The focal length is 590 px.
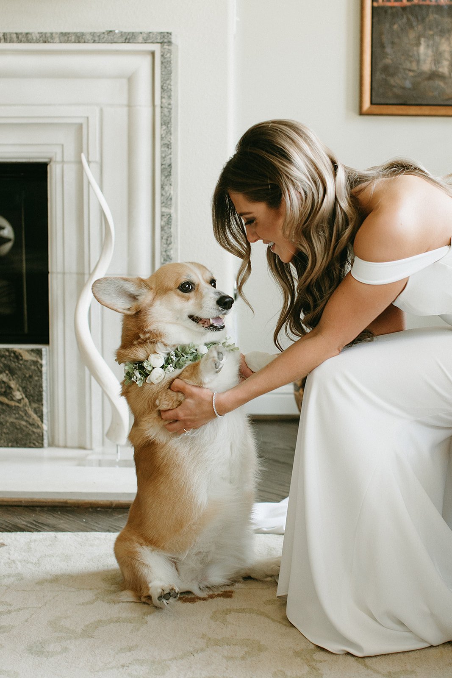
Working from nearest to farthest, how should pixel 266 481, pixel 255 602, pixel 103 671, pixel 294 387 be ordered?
pixel 103 671
pixel 255 602
pixel 266 481
pixel 294 387

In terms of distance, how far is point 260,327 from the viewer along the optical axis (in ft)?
11.0

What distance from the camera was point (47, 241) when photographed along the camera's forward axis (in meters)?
2.72

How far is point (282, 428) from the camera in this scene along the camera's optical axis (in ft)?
10.2

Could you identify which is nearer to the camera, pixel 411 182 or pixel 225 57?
pixel 411 182

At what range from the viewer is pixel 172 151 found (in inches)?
96.0

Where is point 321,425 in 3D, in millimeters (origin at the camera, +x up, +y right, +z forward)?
(-173, 191, 1174)

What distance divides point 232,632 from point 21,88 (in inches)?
88.8

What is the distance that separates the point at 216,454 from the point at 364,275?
523 millimetres

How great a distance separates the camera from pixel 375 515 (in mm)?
1123

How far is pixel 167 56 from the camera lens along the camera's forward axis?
2.40 metres

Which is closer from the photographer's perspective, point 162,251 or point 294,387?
point 162,251

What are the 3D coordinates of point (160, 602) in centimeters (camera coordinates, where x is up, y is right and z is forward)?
(-56, -14, 126)

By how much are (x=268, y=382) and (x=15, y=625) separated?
742 millimetres

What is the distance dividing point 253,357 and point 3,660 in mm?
837

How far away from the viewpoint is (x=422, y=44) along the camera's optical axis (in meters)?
3.08

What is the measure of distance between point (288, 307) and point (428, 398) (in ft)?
1.45

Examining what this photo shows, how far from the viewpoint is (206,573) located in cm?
139

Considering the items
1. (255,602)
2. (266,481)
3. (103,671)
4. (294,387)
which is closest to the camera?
(103,671)

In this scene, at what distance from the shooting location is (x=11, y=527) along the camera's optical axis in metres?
1.86

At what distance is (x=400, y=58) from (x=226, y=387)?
2500 millimetres

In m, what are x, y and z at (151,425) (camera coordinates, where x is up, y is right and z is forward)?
(-0.20, -0.17, 1.37)

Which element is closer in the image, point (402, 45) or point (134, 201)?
point (134, 201)
